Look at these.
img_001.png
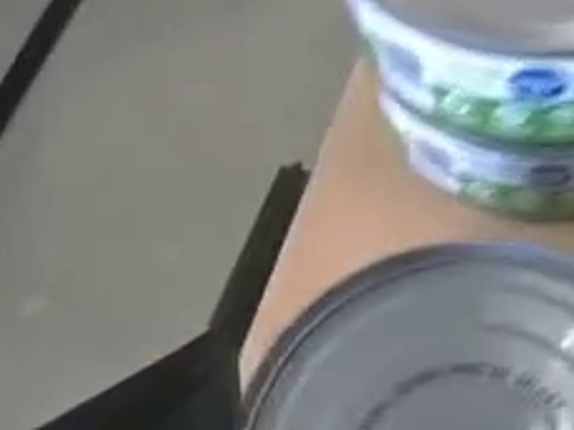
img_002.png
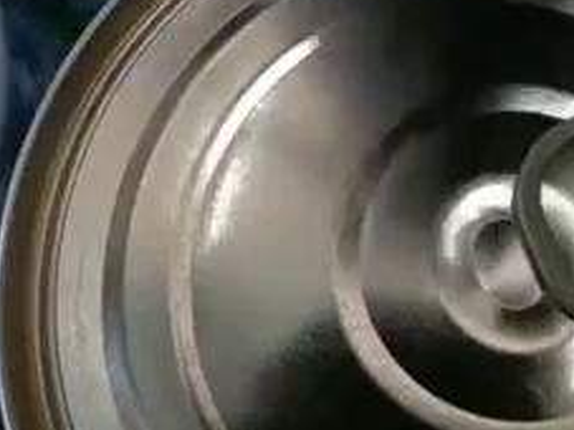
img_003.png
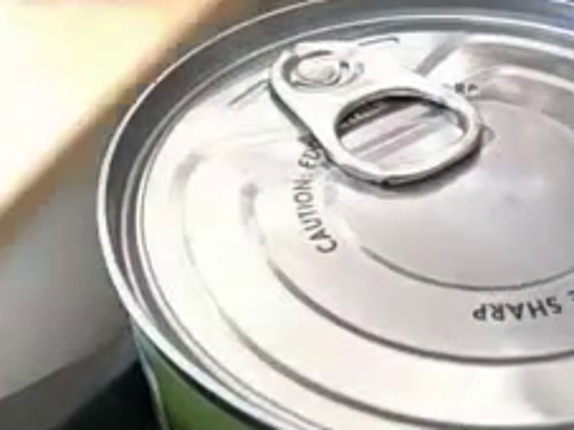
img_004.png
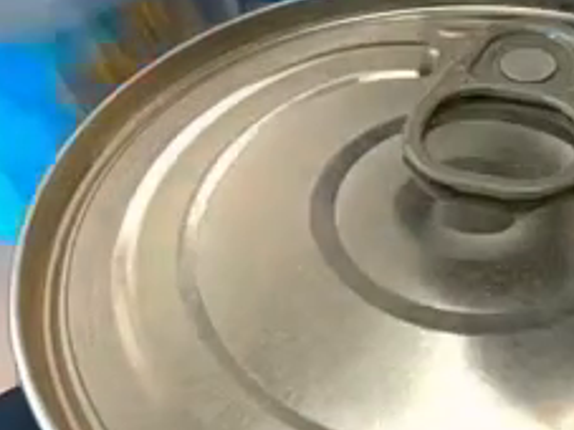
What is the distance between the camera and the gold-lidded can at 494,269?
I'd estimate 0.08 metres.
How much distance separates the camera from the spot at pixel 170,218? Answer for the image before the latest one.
It's 0.09 metres away.
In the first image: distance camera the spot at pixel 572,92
0.13 metres from the camera.
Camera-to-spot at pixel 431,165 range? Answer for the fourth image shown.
Estimated at 0.08 metres.
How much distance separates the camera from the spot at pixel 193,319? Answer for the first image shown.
Roughly 1.24 metres.
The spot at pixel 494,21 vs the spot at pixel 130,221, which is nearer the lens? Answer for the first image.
the spot at pixel 494,21
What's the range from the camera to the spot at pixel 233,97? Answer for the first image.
Estimated at 1.41 metres.
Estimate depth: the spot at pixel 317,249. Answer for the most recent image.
0.08 metres, roughly.
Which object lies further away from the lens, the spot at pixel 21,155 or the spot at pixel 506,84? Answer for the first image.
My answer is the spot at pixel 21,155.
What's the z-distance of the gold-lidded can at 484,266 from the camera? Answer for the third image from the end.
The camera is 0.07 metres from the gold-lidded can at 484,266.
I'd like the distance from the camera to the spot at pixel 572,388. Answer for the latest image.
Its depth is about 0.07 metres.
